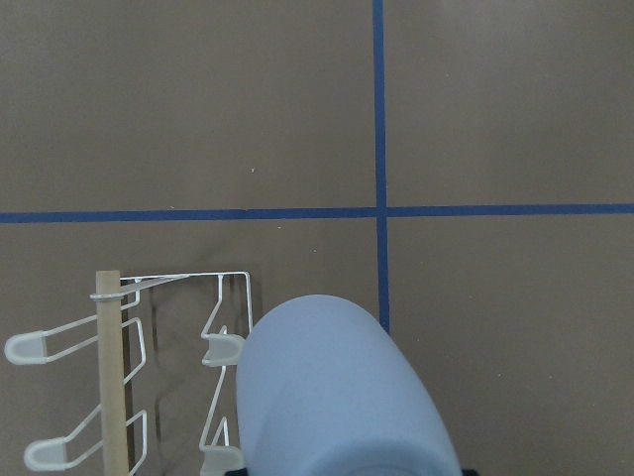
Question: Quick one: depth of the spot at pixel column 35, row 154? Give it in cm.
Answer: 44.4 cm

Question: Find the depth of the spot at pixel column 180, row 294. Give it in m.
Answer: 0.444 m

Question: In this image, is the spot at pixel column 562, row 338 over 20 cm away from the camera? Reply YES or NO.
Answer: YES

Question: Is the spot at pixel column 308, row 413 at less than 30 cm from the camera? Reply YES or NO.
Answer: YES

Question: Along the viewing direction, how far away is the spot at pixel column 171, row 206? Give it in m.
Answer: 0.446 m

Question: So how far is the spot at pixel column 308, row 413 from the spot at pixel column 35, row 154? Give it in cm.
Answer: 43.4 cm

